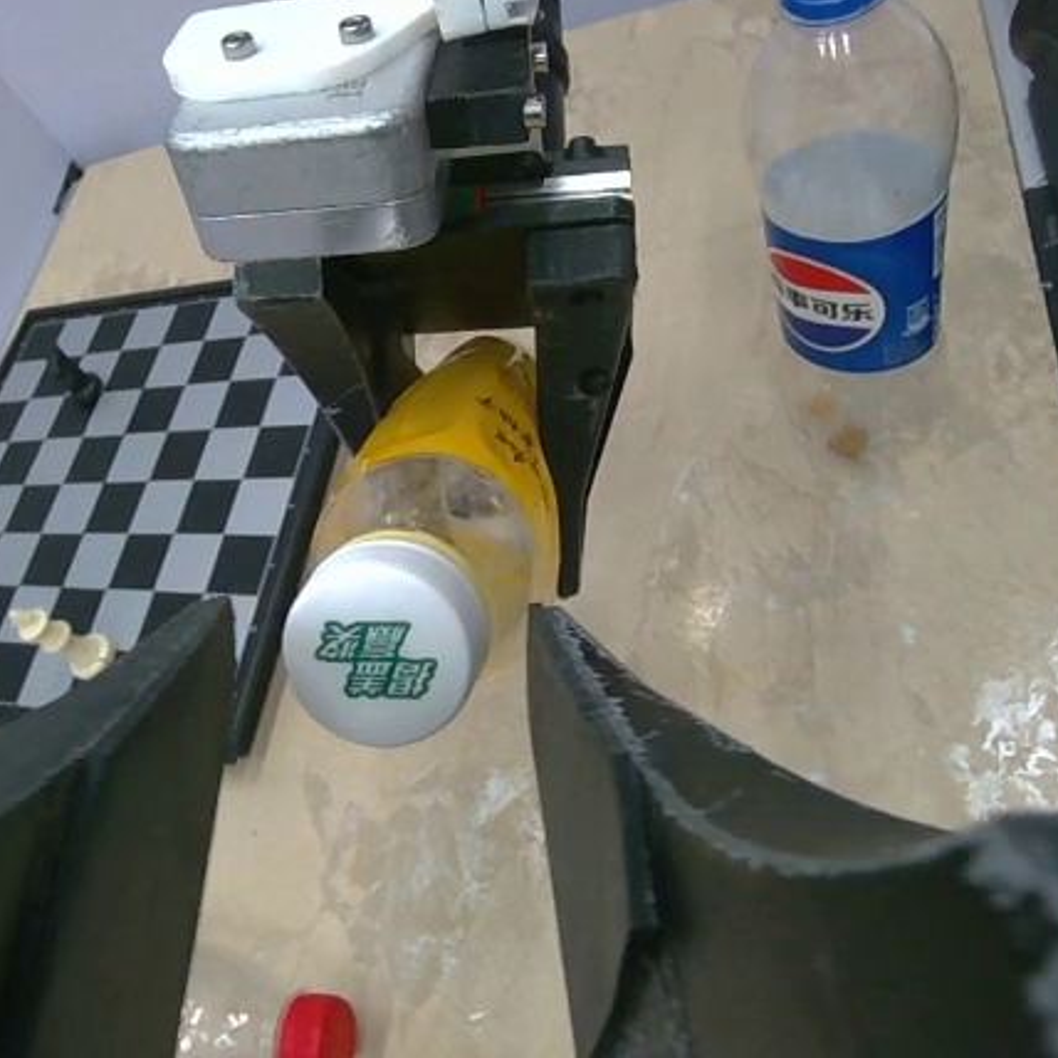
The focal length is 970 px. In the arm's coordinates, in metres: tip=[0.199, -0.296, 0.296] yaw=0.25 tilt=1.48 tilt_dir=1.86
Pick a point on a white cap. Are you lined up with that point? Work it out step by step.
White cap: at (391, 626)
Spot straight below the gripper: (377, 631)
Error right in the image ≈ 0.003 m
Error up in the image ≈ -0.001 m
Image right, in the arm's axes = (cos(yaw), sin(yaw)) = (cos(0.25), sin(0.25)) = (0.969, 0.247)
Image up, in the arm's axes = (-sin(yaw), cos(yaw)) = (-0.247, 0.969)
Move = error right × image right + error up × image up = 0.003 × (0.969, 0.247) + (-0.001) × (-0.247, 0.969) = (0.003, 0.000) m
Goal = tip + move = (0.199, -0.296) + (0.003, 0.000) = (0.202, -0.296) m
Length of the move = √(0.003² + 0.000²) = 0.003 m
Lined up (within 0.02 m)? 0.003 < 0.02, so yes
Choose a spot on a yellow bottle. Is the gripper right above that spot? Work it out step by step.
Yellow bottle: at (433, 552)
Spot straight below the gripper: (377, 631)
Error right in the image ≈ 0.009 m
Error up in the image ≈ 0.012 m
Image right, in the arm's axes = (cos(yaw), sin(yaw)) = (cos(0.25), sin(0.25)) = (0.969, 0.247)
Image up, in the arm's axes = (-sin(yaw), cos(yaw)) = (-0.247, 0.969)
Move = error right × image right + error up × image up = 0.009 × (0.969, 0.247) + 0.012 × (-0.247, 0.969) = (0.006, 0.014) m
Goal = tip + move = (0.199, -0.296) + (0.006, 0.014) = (0.205, -0.282) m
Length of the move = √(0.006² + 0.014²) = 0.015 m
Lined up (within 0.02 m)? 0.015 < 0.02, so yes
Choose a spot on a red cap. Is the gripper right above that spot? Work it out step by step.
Red cap: at (320, 1019)
Spot straight below the gripper: (377, 631)
Error right in the image ≈ -0.147 m
Error up in the image ≈ -0.021 m
Image right, in the arm's axes = (cos(yaw), sin(yaw)) = (cos(0.25), sin(0.25)) = (0.969, 0.247)
Image up, in the arm's axes = (-sin(yaw), cos(yaw)) = (-0.247, 0.969)
Move = error right × image right + error up × image up = -0.147 × (0.969, 0.247) + (-0.021) × (-0.247, 0.969) = (-0.137, -0.057) m
Goal = tip + move = (0.199, -0.296) + (-0.137, -0.057) = (0.062, -0.353) m
Length of the move = √((-0.137)² + (-0.057)²) = 0.148 m
Lined up (within 0.02 m)? 0.148 ≥ 0.02, so no
